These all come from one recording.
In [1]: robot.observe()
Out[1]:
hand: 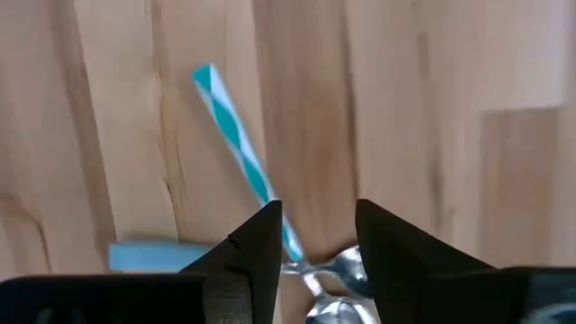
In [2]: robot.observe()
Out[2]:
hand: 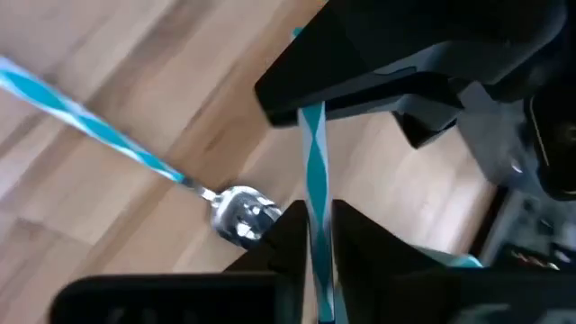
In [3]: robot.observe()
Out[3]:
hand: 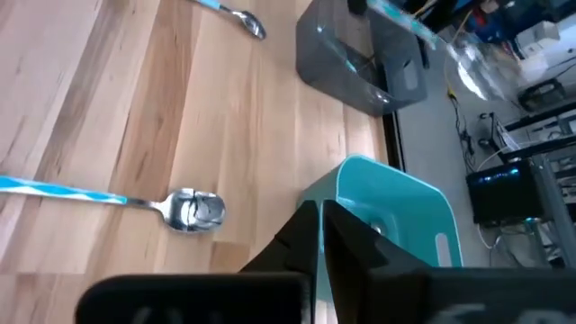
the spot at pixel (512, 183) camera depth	236.0 cm
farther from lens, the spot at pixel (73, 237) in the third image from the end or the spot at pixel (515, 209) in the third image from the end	the spot at pixel (73, 237) in the third image from the end
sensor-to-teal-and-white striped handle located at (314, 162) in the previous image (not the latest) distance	9.5 cm
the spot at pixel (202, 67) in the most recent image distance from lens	31.0 cm
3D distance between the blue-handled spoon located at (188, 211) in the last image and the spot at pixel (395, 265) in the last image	21.3 cm
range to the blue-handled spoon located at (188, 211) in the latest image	24.2 cm
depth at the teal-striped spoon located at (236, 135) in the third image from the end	13.8 cm
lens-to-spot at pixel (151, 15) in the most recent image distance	29.2 cm
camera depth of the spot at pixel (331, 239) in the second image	9.6 cm
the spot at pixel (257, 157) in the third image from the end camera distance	14.3 cm
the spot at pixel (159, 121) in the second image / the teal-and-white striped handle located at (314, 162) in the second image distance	10.5 cm
